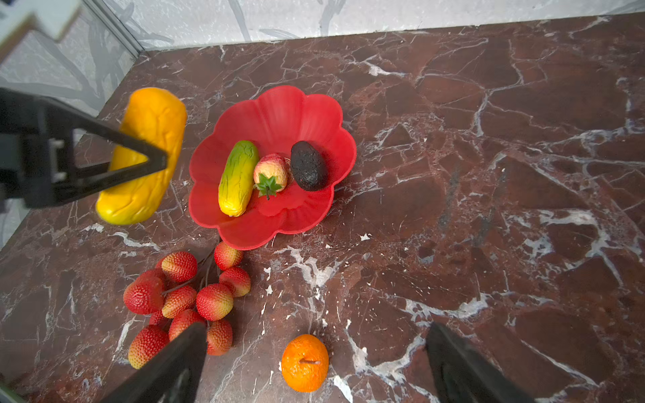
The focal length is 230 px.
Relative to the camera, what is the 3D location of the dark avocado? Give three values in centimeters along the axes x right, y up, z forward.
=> [-0.8, 4.5, 29.7]
